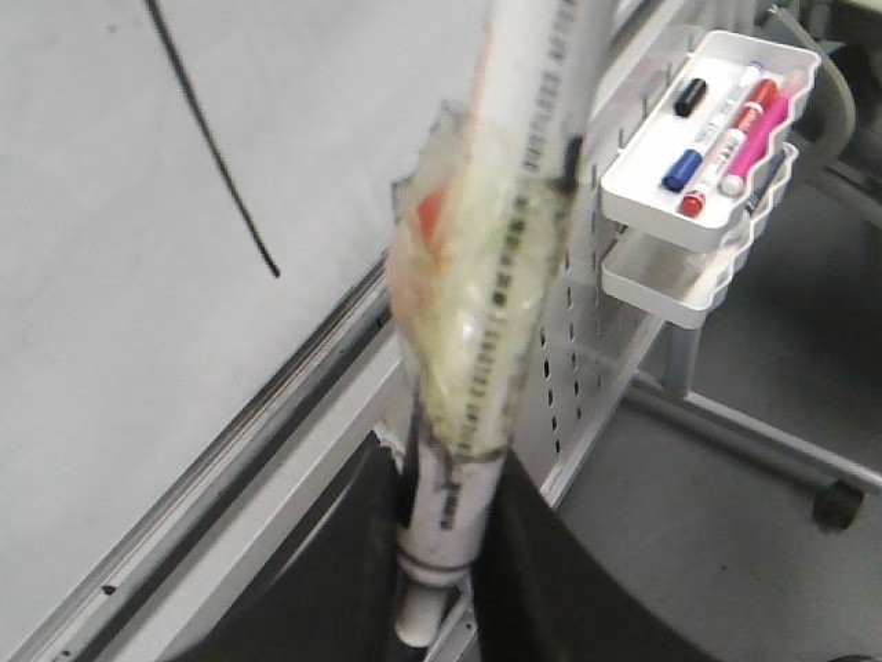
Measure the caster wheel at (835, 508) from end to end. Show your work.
True size ≈ 7.5 cm
Edge pixels: (824, 531), (847, 484)
Apparent size = √((847 - 824)² + (531 - 484)²) = 52 px
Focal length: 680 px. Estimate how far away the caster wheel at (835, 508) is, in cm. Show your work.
Depth = focal length × true size / apparent size = 680 × 7.5 / 52 = 98.1 cm
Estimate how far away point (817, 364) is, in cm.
114.1
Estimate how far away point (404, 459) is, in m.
0.094
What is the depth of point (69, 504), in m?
0.193
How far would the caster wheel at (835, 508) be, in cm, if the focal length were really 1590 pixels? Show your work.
Depth = focal length × true size / apparent size = 1590 × 7.5 / 52 = 229.3 cm
